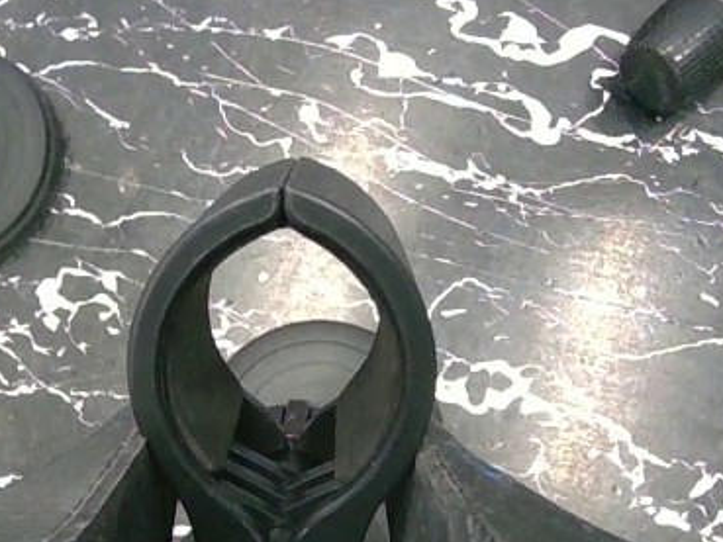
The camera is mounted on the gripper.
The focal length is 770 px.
What's the range from the camera to pixel (447, 104)? Round it.
Answer: Relative to the camera, pixel (447, 104) sits at a depth of 38cm.
Am I right that pixel (216, 24) is closer to the camera than pixel (40, 501), or not? Answer yes or no.
Answer: No
Please tell me the depth of pixel (465, 351) as seen from the camera. Round it.
Answer: The z-distance from the camera to pixel (465, 351) is 35cm.
Work out how far pixel (392, 507) is from the camera's viewpoint. Round it.
Answer: From the lens, pixel (392, 507) is about 13cm away.
